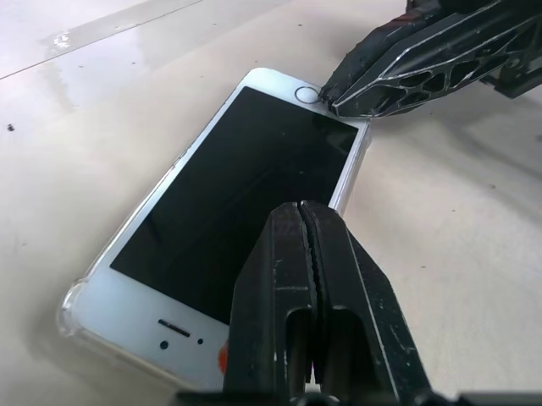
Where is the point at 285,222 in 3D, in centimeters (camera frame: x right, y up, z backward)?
(0.3, -0.4, -7.7)

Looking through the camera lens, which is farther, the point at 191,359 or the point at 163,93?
the point at 163,93

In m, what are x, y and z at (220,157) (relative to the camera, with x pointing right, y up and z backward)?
(-0.019, 0.017, -0.124)

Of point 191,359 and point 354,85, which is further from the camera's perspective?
point 354,85

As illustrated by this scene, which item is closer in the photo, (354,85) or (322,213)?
(322,213)

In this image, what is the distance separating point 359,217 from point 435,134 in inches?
2.51

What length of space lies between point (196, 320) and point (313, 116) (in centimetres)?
8.9

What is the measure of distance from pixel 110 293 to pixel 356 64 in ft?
0.359

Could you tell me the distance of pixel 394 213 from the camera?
128mm

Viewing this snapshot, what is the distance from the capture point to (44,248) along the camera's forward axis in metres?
0.104

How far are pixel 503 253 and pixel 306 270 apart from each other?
102 mm

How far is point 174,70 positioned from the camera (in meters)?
0.160

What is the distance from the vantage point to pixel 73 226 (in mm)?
110

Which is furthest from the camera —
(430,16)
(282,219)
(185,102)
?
(185,102)

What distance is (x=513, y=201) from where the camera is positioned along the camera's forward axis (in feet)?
0.455

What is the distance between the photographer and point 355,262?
0.218 ft

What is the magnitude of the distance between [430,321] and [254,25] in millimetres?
171

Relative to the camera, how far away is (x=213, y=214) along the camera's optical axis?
11.2cm

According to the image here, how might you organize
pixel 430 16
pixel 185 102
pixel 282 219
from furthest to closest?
1. pixel 185 102
2. pixel 430 16
3. pixel 282 219

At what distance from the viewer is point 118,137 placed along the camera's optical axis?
13.4cm

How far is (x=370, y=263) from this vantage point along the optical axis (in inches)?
2.67

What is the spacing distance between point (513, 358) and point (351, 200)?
71 millimetres

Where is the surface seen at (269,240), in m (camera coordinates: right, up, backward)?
(0.000, -0.008, -0.072)
